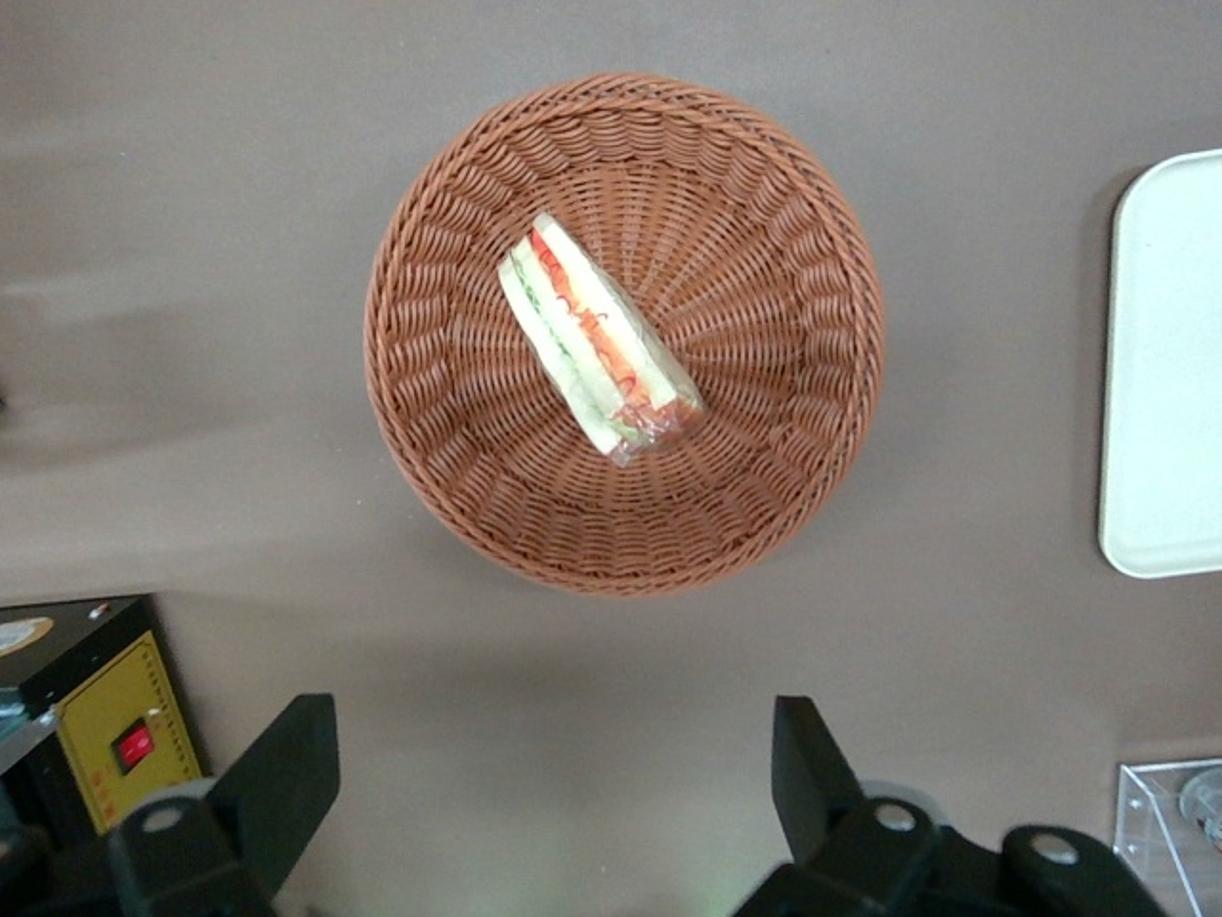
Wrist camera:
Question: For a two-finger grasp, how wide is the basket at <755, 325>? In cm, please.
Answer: 28.6 centimetres

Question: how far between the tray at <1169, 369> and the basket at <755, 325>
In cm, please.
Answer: 26.4 centimetres

